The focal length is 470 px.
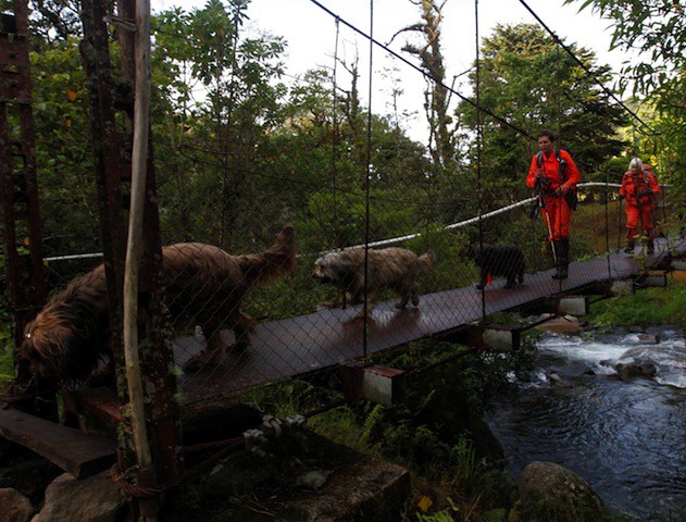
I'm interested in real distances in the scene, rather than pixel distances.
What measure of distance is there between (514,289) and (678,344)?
5.05m

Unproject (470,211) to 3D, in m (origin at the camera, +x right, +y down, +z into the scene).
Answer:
(2.17, -0.84, 7.97)

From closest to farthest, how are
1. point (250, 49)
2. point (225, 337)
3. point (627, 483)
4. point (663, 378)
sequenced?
point (225, 337), point (627, 483), point (250, 49), point (663, 378)

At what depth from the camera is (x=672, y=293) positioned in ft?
34.5

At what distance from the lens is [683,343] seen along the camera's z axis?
8.24 m

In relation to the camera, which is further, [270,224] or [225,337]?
[270,224]

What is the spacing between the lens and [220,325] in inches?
104

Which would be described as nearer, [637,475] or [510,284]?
[637,475]

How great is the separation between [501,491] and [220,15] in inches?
205

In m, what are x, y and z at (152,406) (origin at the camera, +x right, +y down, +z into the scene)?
(-0.64, 0.49, 1.58)

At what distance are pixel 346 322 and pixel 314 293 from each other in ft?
5.57

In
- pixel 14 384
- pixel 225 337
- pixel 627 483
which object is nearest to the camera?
pixel 14 384

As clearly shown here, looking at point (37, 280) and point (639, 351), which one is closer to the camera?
point (37, 280)

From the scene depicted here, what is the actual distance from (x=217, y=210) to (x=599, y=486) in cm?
446

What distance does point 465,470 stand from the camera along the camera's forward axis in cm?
368

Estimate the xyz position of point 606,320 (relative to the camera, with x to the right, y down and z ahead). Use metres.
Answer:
(2.92, 0.66, 5.20)

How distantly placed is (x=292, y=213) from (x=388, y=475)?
385cm

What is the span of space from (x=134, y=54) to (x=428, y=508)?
237 cm

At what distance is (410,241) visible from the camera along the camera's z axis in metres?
6.59

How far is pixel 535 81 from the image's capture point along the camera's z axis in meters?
10.5

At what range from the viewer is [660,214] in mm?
10375

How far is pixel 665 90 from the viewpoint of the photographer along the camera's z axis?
2875 mm

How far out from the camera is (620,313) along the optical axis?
32.3 feet
